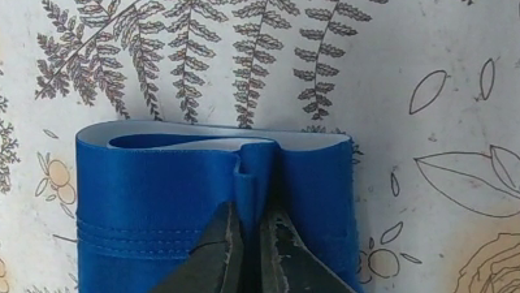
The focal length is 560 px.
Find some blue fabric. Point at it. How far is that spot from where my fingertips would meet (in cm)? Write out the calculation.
Where the fingertips would meet: at (253, 215), depth ≈ 14.9 cm
Blue fabric: at (160, 172), depth ≈ 13.8 cm
Ahead = object depth - fingertip depth = 13.8 - 14.9 = -1.1 cm
Right of the fingertips ≈ -2.3 cm
Down from the fingertips ≈ -1.2 cm
Distance = sqrt(ahead^2 + right^2 + down^2) = sqrt((-1.1)^2 + (-2.3)^2 + (-1.2)^2) = 2.8 cm
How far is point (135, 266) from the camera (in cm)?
14.2
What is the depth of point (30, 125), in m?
0.196
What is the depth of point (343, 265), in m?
0.141
